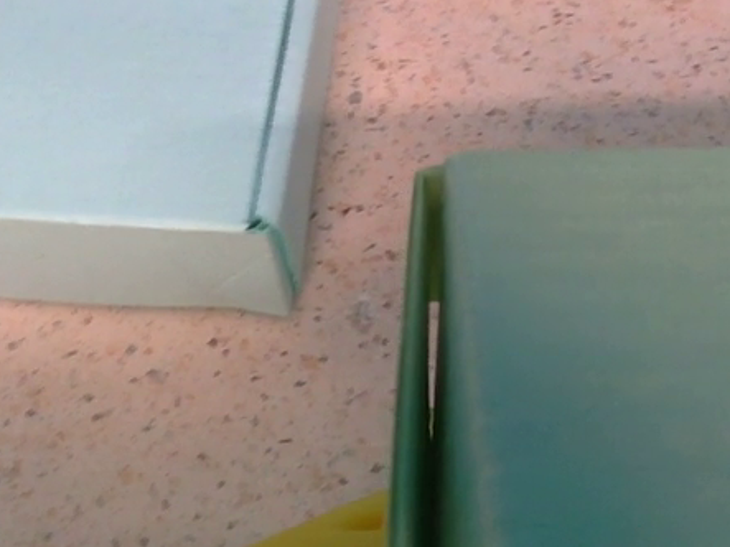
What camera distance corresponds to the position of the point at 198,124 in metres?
0.15

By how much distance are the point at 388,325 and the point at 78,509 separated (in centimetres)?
9.0

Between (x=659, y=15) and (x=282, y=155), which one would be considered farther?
(x=659, y=15)

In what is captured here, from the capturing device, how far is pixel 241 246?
14.6 cm

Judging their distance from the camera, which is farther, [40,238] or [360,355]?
[360,355]

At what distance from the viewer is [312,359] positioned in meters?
0.17

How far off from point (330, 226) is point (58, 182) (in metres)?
0.07

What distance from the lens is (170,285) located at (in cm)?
16.6

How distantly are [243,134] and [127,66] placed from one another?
0.04m

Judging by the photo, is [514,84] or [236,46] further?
[514,84]

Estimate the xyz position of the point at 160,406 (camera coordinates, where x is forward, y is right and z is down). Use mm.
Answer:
(171, -53, 35)

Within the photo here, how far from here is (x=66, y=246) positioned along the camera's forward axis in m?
0.15

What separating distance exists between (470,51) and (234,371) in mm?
125

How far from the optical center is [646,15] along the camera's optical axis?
8.31 inches

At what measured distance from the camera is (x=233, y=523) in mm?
160

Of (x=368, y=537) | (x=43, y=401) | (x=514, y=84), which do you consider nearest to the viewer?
(x=368, y=537)

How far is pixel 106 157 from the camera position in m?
0.15

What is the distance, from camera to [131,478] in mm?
165

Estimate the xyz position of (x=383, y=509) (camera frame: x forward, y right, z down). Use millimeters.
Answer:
(79, 2, 29)

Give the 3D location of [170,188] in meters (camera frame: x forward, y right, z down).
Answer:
(0.146, -0.042, -0.018)

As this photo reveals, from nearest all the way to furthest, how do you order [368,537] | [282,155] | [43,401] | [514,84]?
[368,537], [282,155], [43,401], [514,84]

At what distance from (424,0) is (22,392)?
0.17 meters

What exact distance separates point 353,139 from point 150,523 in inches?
4.69
